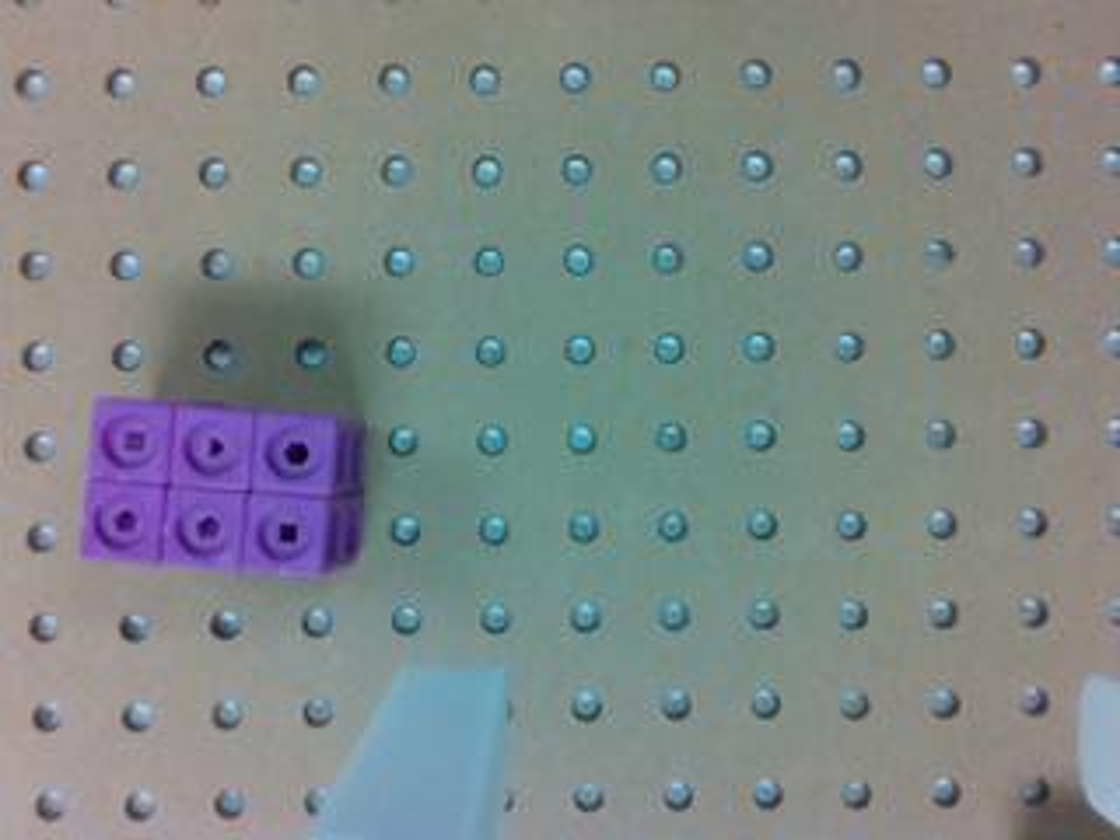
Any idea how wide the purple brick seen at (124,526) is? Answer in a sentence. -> From the image, the width of the purple brick seen at (124,526) is estimated at 0.7 inches.
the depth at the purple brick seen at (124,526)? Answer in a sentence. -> The estimated depth of the purple brick seen at (124,526) from the camera is 10.7 inches.
